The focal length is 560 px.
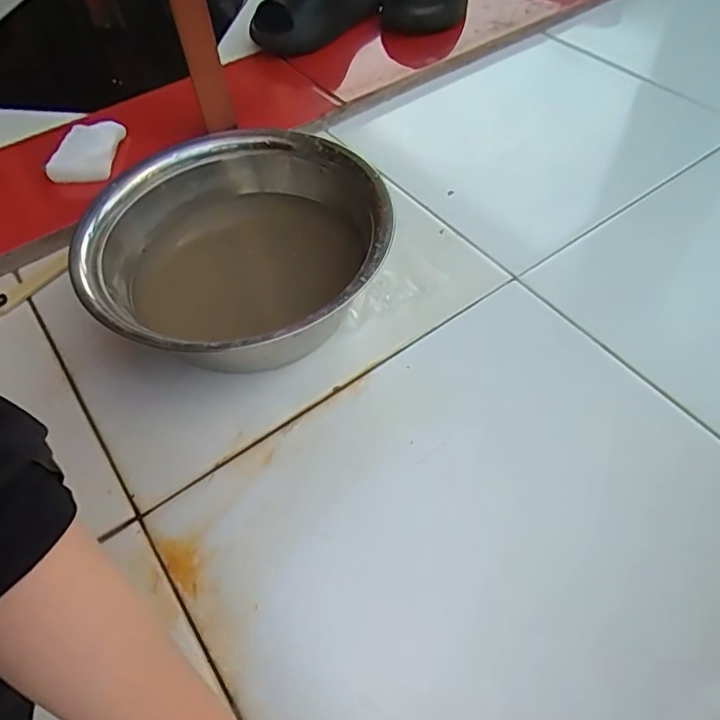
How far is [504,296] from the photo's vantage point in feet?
1.762

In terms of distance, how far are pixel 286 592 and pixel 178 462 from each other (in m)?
0.136

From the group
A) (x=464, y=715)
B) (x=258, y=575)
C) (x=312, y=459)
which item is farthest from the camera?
(x=312, y=459)

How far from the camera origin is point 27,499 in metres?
0.244

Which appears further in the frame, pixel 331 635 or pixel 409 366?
pixel 409 366

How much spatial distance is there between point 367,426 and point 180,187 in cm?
29.6

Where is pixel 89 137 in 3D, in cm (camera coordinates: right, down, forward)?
(-32.2, -26.5, 66.2)

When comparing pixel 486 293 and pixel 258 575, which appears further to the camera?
pixel 486 293

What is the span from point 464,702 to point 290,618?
0.410ft

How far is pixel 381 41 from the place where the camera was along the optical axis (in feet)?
2.667

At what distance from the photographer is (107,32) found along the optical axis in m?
0.872

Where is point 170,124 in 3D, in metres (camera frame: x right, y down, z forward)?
(-0.274, -0.340, 0.803)

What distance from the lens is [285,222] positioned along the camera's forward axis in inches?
23.35

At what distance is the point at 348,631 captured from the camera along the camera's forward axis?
37.9 cm

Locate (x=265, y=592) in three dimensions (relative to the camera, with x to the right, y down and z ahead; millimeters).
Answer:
(-67, 165, 393)

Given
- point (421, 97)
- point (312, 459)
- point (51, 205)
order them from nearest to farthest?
point (312, 459)
point (421, 97)
point (51, 205)

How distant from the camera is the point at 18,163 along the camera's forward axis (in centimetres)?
122.9

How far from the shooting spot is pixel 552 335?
49.8 centimetres

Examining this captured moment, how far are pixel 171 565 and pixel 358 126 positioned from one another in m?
0.598

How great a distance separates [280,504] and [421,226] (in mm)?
326

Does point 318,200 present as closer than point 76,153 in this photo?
Yes

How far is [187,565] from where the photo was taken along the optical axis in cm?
40.2

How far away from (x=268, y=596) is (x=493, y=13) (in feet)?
2.707
